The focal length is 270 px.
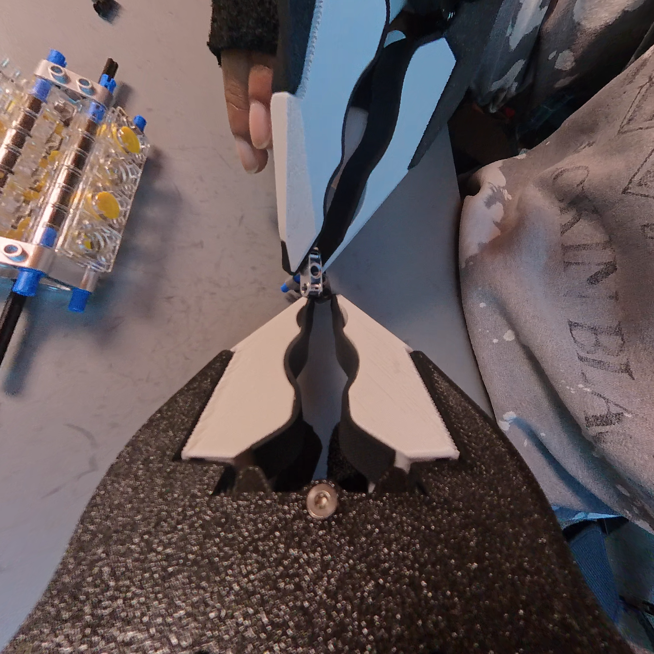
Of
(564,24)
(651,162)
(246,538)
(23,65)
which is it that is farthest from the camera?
(564,24)

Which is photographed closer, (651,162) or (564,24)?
(651,162)

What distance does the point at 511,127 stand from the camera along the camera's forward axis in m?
0.324

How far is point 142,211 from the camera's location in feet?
0.427

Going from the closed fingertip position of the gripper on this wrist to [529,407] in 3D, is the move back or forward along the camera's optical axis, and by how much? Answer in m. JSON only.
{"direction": "forward", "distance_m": 0.038}

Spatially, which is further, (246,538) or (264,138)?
(264,138)

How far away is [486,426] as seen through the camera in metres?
0.071

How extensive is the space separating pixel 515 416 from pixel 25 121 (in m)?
0.290

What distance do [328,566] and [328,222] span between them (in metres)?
0.122

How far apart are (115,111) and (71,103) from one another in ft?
0.055

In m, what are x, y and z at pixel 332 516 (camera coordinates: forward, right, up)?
(0.050, 0.001, -0.035)

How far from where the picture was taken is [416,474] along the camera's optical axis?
0.061 meters

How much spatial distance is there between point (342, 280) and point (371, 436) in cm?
12.2

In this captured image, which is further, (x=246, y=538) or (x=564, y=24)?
(x=564, y=24)

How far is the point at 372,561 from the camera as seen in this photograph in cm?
4.4

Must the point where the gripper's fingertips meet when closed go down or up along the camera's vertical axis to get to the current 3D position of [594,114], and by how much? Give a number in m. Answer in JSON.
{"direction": "up", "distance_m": 0.140}

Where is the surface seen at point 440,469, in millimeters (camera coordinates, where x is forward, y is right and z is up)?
(62, 25, -32)

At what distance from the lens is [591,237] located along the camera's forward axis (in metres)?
0.178

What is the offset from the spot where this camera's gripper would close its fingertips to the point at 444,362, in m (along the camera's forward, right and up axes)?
(0.049, 0.086, -0.041)

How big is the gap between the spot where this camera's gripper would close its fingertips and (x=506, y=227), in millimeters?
175

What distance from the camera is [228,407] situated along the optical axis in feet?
0.248

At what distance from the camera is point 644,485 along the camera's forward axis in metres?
0.147

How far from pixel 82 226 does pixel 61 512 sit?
3.98 inches

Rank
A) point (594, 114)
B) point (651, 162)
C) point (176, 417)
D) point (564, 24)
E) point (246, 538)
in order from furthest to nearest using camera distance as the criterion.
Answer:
point (564, 24), point (594, 114), point (651, 162), point (176, 417), point (246, 538)

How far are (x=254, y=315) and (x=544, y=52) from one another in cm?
34.6

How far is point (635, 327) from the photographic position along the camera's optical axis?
0.155 m

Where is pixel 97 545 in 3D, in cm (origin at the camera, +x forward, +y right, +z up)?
(4.9, -4.1, -3.9)
